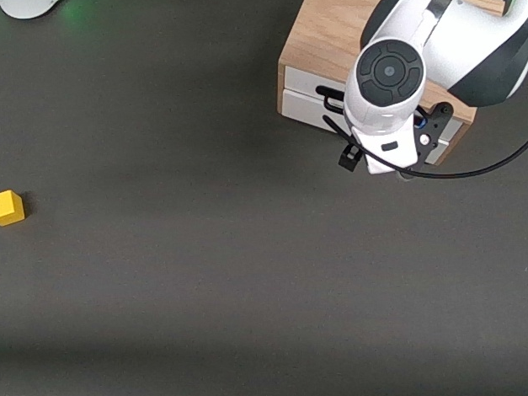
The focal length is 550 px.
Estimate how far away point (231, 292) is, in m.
1.033
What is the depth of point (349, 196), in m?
1.080
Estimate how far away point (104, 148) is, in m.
1.147
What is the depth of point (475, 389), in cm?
95.3
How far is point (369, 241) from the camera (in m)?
1.054
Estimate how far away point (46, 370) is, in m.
0.994
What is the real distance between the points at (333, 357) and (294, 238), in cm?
22.8
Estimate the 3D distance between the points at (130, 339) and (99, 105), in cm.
49.3
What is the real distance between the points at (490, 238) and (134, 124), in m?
0.746
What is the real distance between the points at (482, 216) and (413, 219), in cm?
13.1
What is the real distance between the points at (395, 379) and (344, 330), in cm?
11.8
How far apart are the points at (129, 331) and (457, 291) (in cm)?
61.0
